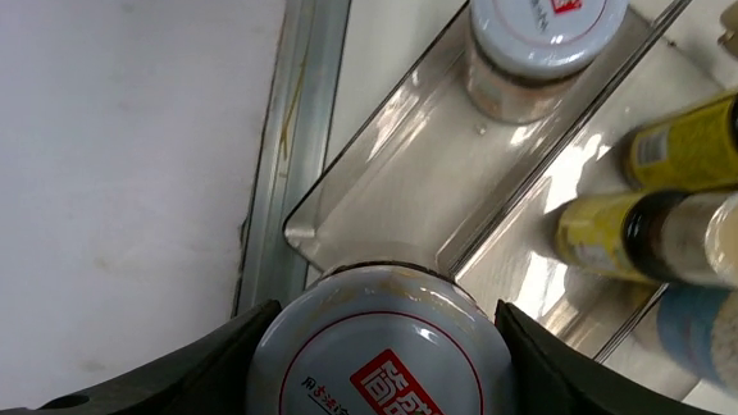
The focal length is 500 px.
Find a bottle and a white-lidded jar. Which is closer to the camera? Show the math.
Bottle: pixel (730, 240), depth ≈ 13.8 cm
White-lidded jar: pixel (551, 0), depth ≈ 19.3 cm
Comparison: 13.8 < 19.3
Answer: bottle
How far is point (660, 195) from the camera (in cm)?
18.2
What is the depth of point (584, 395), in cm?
7.9
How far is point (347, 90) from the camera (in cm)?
29.6
